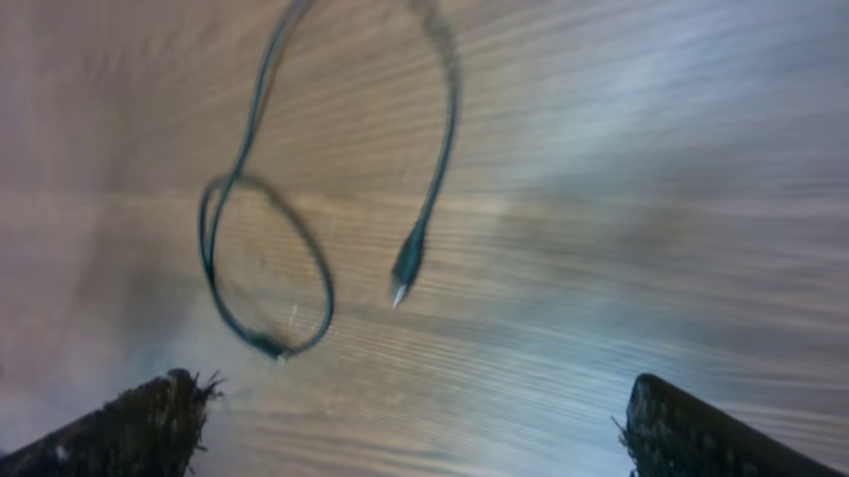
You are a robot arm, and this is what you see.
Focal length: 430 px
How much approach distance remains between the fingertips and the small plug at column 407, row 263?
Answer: Approximately 157 millimeters.
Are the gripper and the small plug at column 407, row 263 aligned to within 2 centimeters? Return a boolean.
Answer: False
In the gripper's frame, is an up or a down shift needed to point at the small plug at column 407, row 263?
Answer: Down.
